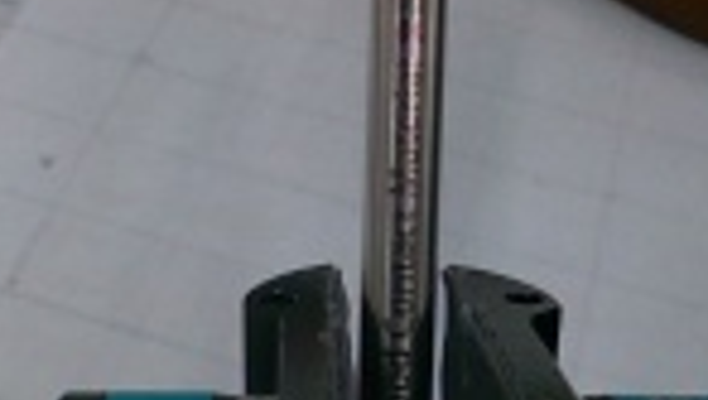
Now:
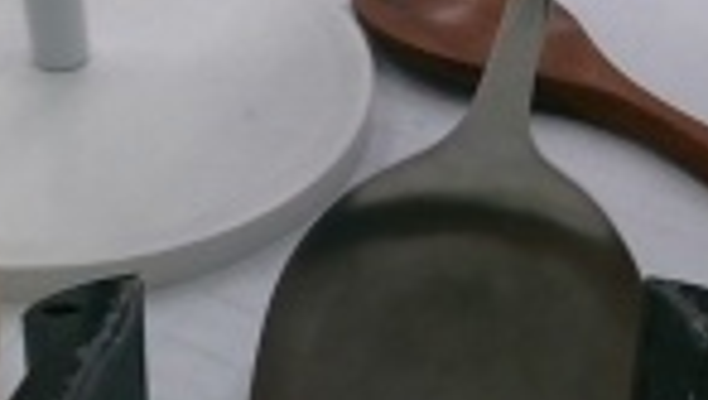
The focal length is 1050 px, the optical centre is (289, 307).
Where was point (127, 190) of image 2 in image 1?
out of view
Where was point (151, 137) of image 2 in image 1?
out of view
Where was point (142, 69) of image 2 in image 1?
out of view
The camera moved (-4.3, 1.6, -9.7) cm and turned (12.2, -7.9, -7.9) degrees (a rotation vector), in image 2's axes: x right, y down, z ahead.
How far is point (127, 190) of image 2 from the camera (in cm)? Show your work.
Match in image 1: out of view, so can't triangulate
Estimated depth ~ 30.2 cm
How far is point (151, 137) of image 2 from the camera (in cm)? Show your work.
Match in image 1: out of view, so can't triangulate
Estimated depth ~ 32.2 cm
